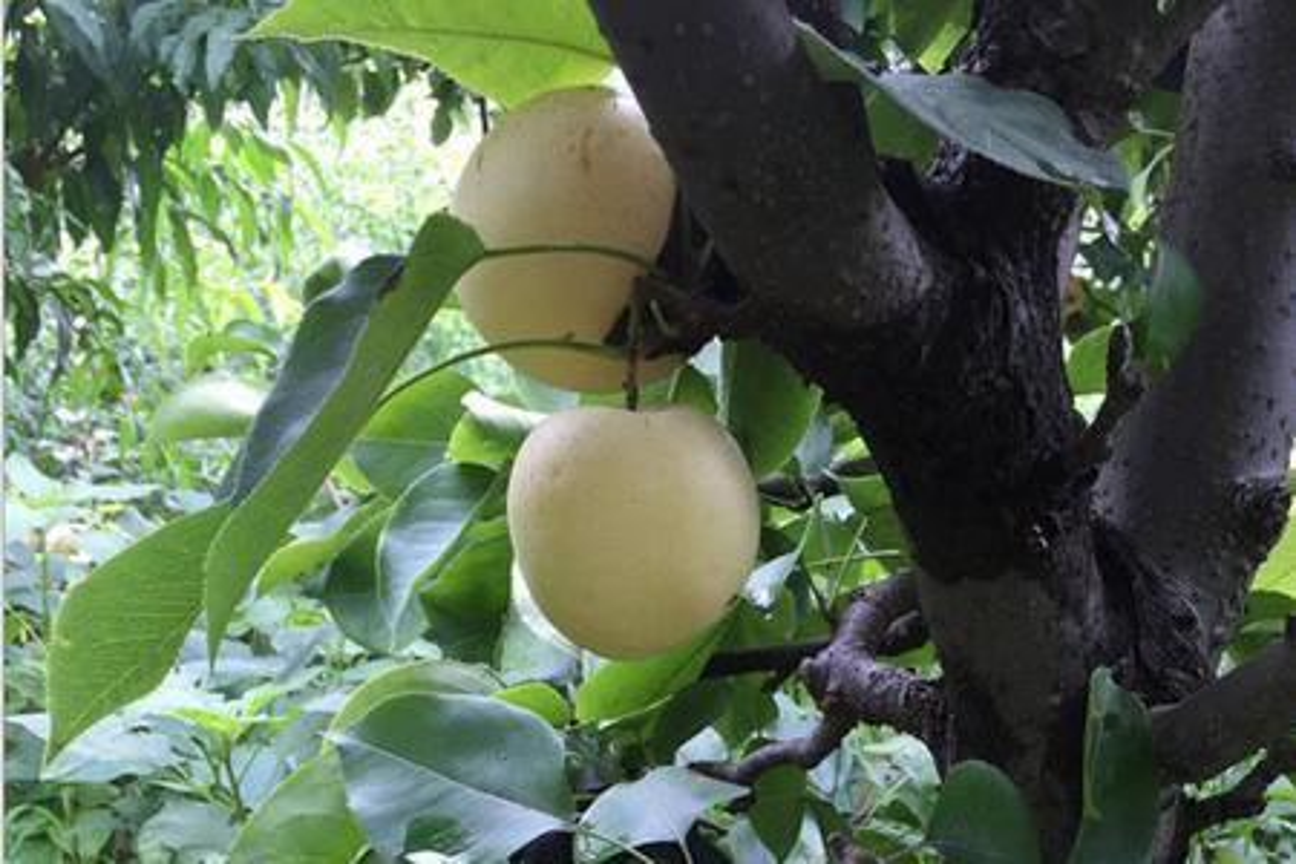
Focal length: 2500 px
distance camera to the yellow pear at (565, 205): 711mm
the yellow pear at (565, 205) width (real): 84mm
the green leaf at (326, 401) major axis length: 127mm
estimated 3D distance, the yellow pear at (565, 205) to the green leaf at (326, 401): 111mm
